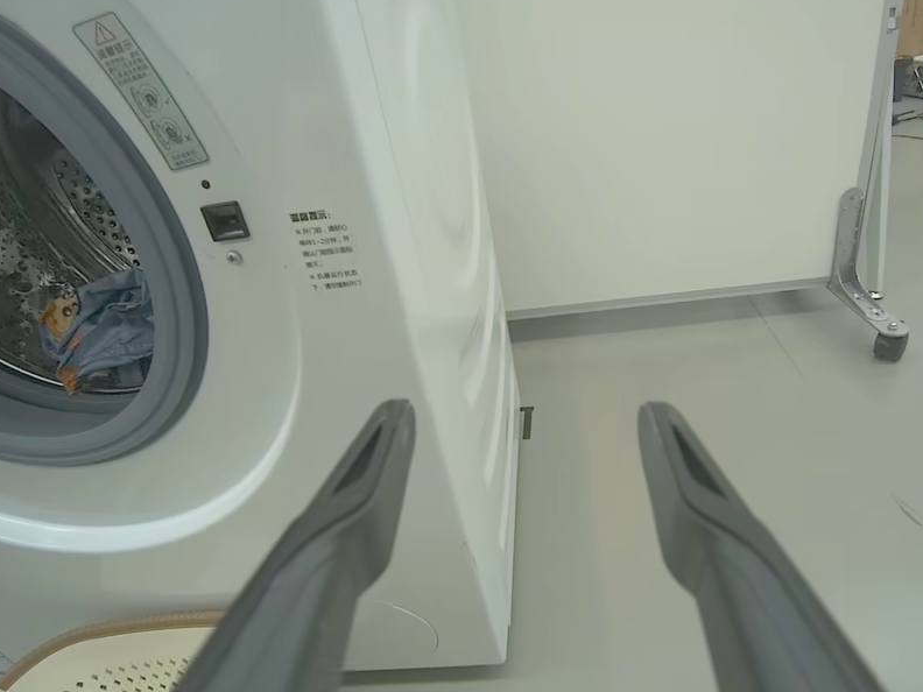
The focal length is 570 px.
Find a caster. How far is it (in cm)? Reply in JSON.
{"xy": [890, 346], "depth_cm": 83.8}
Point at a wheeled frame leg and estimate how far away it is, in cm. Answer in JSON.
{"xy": [844, 286], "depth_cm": 93.7}
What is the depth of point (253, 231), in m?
0.32
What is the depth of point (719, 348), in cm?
93.8
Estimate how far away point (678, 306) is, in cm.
108.1
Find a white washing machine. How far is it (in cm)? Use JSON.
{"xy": [67, 119], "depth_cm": 28.1}
